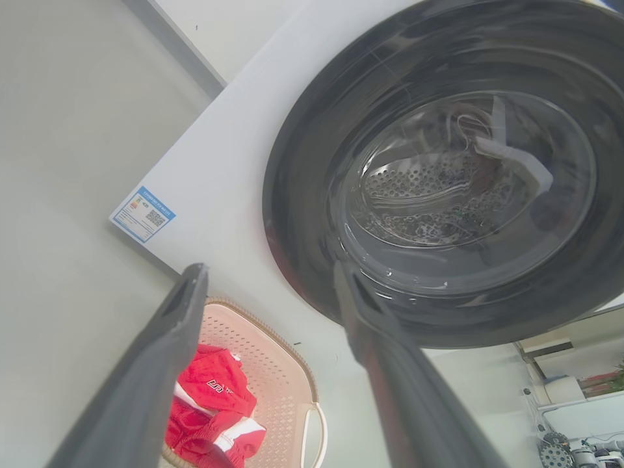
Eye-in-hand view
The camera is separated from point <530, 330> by 44.9 cm.
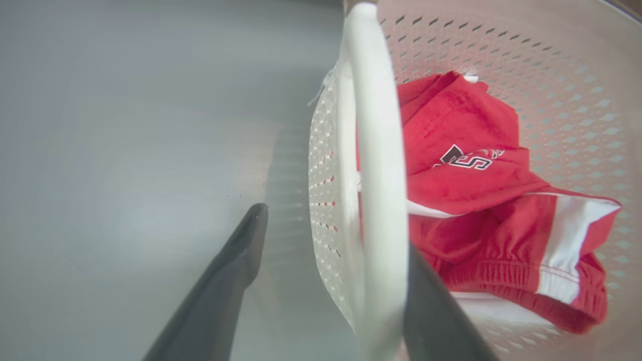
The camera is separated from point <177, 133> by 20.1 cm.
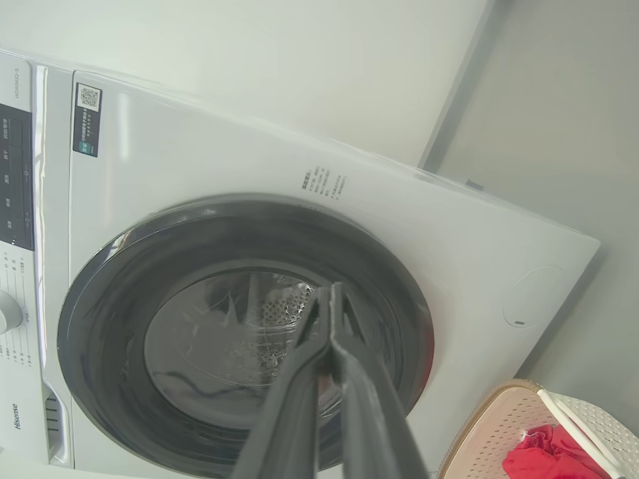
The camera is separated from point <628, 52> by 44.1 cm.
